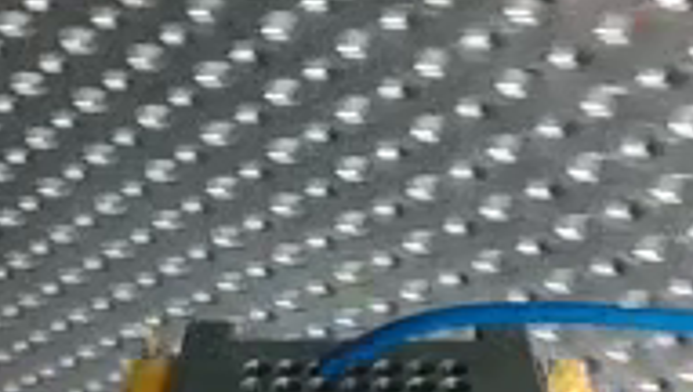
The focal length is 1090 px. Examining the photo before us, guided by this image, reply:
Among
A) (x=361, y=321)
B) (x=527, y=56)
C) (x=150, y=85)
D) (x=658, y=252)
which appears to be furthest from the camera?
(x=361, y=321)

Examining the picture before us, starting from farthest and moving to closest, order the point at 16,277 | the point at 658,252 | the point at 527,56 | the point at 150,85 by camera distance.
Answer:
the point at 16,277
the point at 150,85
the point at 658,252
the point at 527,56

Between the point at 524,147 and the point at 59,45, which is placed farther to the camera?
the point at 59,45

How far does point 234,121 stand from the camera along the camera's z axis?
0.298 m

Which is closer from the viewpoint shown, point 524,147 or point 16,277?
point 524,147

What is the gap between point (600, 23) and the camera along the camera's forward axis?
0.791 feet

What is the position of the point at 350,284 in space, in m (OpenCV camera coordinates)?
(0.001, 0.027, 0.324)

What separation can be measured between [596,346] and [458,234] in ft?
0.170

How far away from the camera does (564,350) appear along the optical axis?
31.1 centimetres

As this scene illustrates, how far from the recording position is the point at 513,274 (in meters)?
0.298

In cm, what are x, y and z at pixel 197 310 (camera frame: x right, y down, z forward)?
(-4.9, 3.8, 35.8)

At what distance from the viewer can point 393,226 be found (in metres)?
0.303

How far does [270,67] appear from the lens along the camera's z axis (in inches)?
11.08

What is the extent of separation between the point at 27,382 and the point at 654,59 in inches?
11.29

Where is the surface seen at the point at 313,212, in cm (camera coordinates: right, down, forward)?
(-0.9, 0.5, 31.0)

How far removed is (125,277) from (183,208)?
0.047 meters

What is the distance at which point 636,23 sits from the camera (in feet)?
0.782

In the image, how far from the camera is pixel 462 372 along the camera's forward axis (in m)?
0.122

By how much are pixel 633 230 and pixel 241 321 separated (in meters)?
0.137

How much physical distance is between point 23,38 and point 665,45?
0.172m

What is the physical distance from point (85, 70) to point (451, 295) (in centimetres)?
12.1

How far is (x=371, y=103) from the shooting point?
0.278 meters
